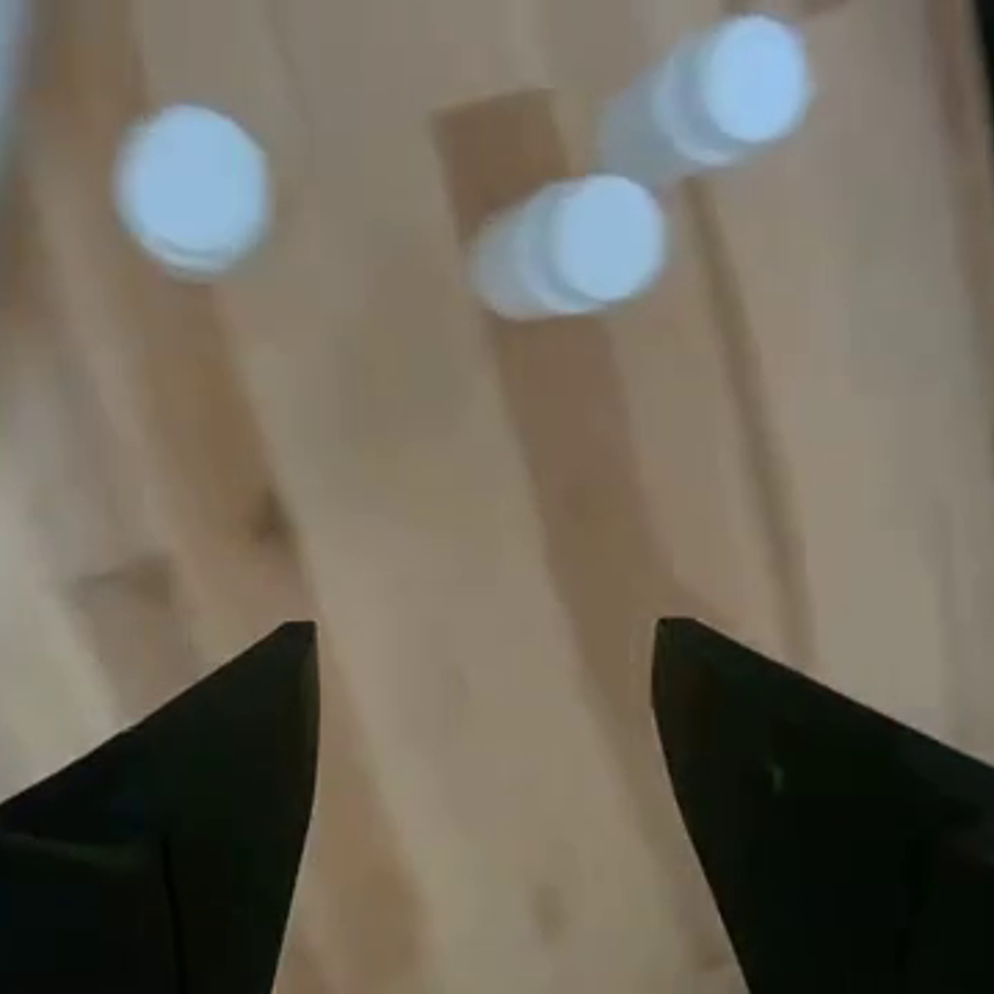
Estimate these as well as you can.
The bottle at (570, 249) measures 3.8 centimetres across.
distance from the white cap at (191, 169) to the bottle at (570, 249) is roughly 10.6 centimetres
